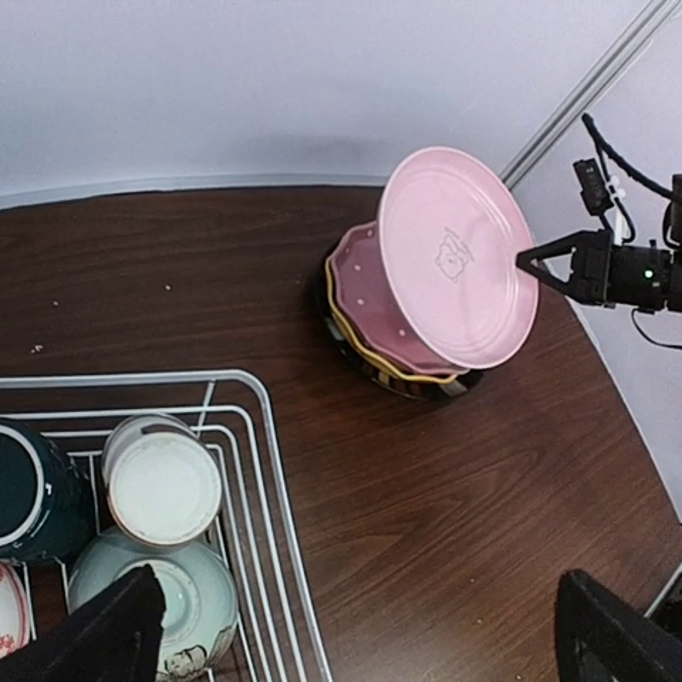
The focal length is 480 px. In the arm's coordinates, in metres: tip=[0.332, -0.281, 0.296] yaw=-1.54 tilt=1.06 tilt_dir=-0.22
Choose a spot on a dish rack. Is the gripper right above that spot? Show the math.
Dish rack: pixel (276, 647)
Going straight down, the gripper lands at: (215, 613)
Offset right in the image ≈ 0.060 m
Offset up in the image ≈ -0.021 m
Image right, in the arm's axes = (cos(yaw), sin(yaw)) = (cos(-1.54), sin(-1.54)) = (0.031, -1.000)
Image up, in the arm's axes = (-sin(yaw), cos(yaw)) = (1.000, 0.031)
Move = offset right × image right + offset up × image up = 0.060 × (0.031, -1.000) + (-0.021) × (1.000, 0.031) = (-0.019, -0.061) m
Goal = tip + move = (0.332, -0.281) + (-0.019, -0.061) = (0.313, -0.342) m
Distance to move = √((-0.019)² + (-0.061)²) = 0.064 m
Lined up (within 0.02 m)? 0.064 ≥ 0.02, so no
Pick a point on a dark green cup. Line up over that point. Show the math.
Dark green cup: pixel (14, 496)
Going straight down, the gripper lands at: (215, 613)
Offset right in the image ≈ -0.126 m
Offset up in the image ≈ 0.041 m
Image right, in the arm's axes = (cos(yaw), sin(yaw)) = (cos(-1.54), sin(-1.54)) = (0.031, -1.000)
Image up, in the arm's axes = (-sin(yaw), cos(yaw)) = (1.000, 0.031)
Move = offset right × image right + offset up × image up = -0.126 × (0.031, -1.000) + 0.041 × (1.000, 0.031) = (0.037, 0.127) m
Goal = tip + move = (0.332, -0.281) + (0.037, 0.127) = (0.369, -0.154) m
Distance to move = √(0.037² + 0.127²) = 0.132 m
Lined up already (within 0.02 m)? 0.132 ≥ 0.02, so no
